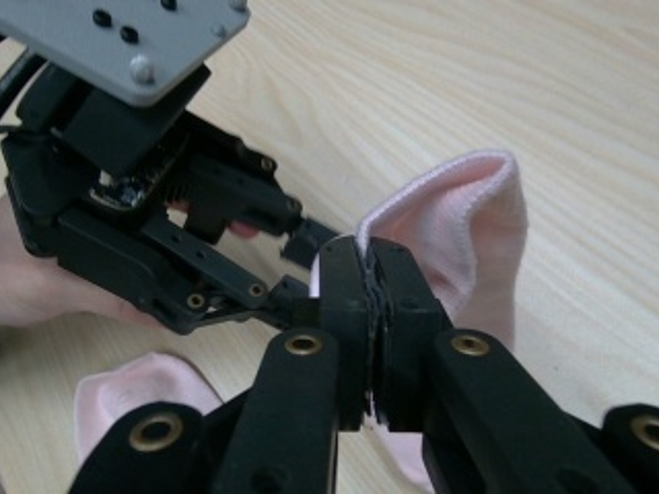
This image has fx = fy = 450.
> Kindly provide the distance between the spot at pixel x=42, y=91 and the pink sock @ x=470, y=221. Report lengths in centimeters.
12.9 cm
> Which sits further from the lens, the spot at pixel x=503, y=328 or the pink sock @ x=470, y=221?
the spot at pixel x=503, y=328
> Does the spot at pixel x=54, y=159 fall at a range of less than 7 cm from the camera?
no
> Which one is closer up, the spot at pixel x=42, y=91 or the spot at pixel x=427, y=303?
the spot at pixel x=427, y=303
> Please report the distance between the lens and the spot at pixel x=71, y=167. Report lengths in centimeters.
14.4 cm
